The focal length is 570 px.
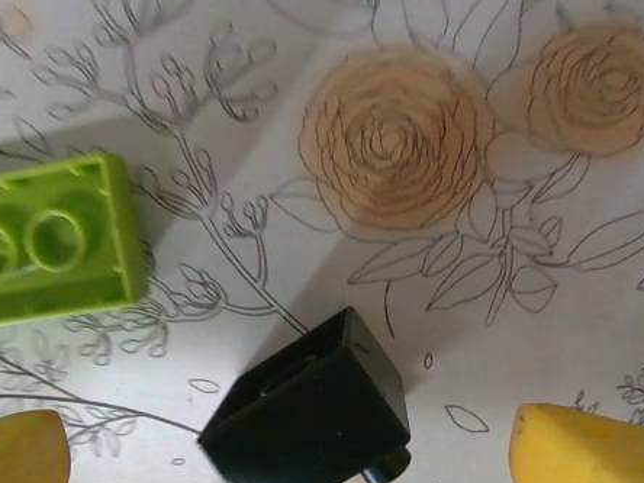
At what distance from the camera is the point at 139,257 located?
0.12 meters

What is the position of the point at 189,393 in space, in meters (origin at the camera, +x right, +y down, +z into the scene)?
(-0.030, 0.035, 0.129)

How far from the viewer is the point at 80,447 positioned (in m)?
0.13

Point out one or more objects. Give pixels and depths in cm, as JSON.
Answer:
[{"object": "black lego", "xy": [315, 417], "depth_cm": 9.4}]

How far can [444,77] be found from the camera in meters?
0.12

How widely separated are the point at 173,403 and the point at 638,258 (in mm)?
104

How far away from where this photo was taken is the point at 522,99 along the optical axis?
11.6 centimetres

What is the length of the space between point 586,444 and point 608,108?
0.07 meters

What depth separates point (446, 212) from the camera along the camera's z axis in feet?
0.39

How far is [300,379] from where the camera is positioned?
3.71 inches

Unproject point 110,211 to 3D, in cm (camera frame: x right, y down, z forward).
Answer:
(-4.2, -0.6, 11.1)

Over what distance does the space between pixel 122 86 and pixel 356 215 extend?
0.06 meters

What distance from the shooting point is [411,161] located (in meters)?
0.12

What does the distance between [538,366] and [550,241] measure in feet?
0.09

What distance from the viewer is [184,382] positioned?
12.9 cm
